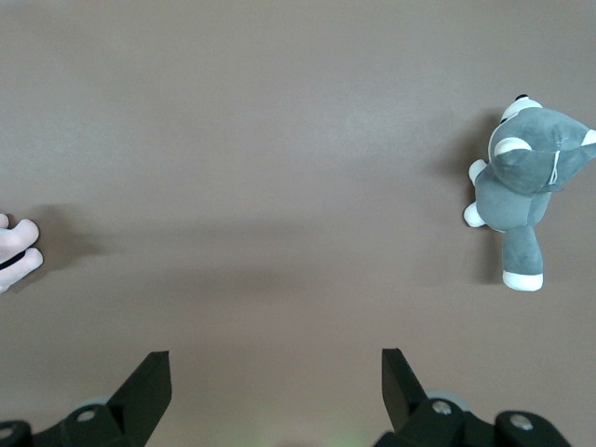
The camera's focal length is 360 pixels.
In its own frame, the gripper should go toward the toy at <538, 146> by 31.1cm right and 12.4cm up.
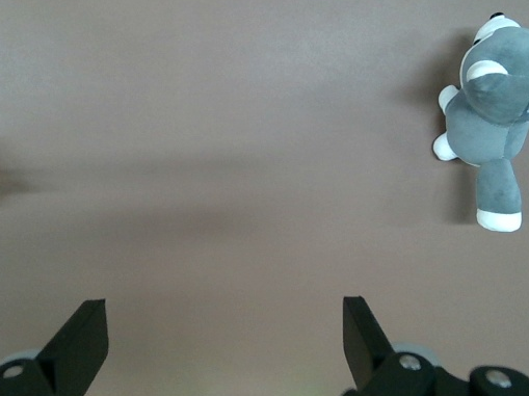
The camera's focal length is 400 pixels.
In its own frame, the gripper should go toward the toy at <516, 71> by 30.9cm right and 12.4cm up.
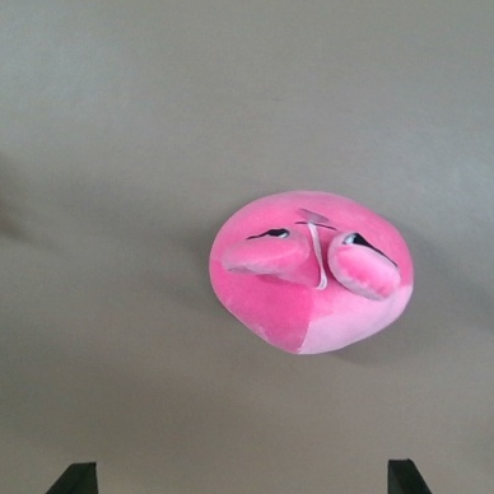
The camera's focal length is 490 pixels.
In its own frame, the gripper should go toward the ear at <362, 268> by 7.3cm right and 5.4cm up.
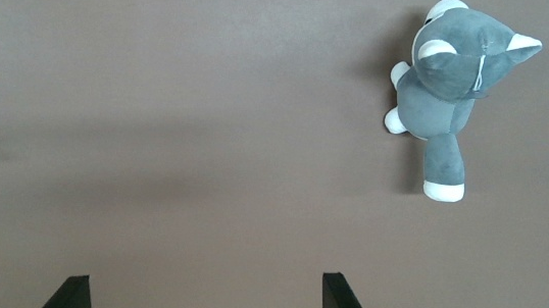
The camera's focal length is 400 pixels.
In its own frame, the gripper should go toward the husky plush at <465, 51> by 28.7cm right and 12.5cm up.
